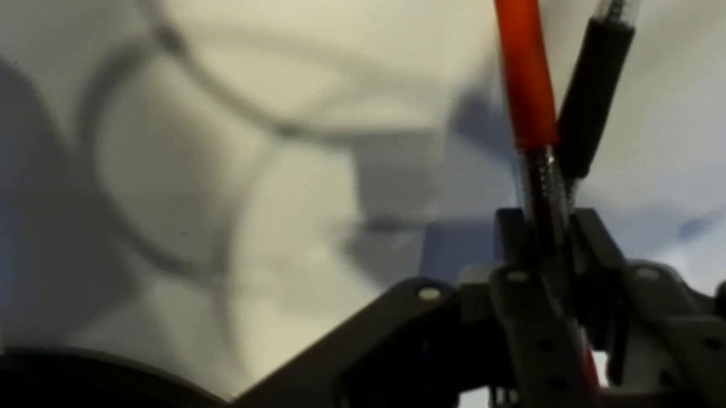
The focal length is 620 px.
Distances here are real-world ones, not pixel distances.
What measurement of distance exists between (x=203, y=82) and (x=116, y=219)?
54 millimetres

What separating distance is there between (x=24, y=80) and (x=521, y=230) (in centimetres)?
14.0

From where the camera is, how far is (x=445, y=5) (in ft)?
0.531

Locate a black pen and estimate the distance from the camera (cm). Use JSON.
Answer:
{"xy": [597, 88], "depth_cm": 14.1}

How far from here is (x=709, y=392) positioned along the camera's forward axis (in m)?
0.082

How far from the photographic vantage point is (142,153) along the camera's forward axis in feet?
0.618

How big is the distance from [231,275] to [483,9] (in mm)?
116

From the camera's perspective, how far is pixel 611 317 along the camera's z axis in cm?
12.5

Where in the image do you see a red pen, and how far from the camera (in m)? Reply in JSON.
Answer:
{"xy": [528, 66], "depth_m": 0.136}

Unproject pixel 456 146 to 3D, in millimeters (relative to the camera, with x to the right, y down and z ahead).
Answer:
(28, -17, 181)

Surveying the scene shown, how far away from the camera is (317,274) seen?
0.206 metres

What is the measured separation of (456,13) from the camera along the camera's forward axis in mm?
163

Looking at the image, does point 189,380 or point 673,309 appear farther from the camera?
point 189,380

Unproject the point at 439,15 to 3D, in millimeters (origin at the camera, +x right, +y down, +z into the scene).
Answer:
(21, -51, 163)

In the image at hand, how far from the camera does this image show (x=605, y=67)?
14.0cm

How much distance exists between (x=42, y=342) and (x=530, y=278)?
0.178 meters

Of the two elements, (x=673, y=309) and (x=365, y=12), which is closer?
(x=673, y=309)

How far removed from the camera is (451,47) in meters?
0.167

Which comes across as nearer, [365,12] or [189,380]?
[365,12]
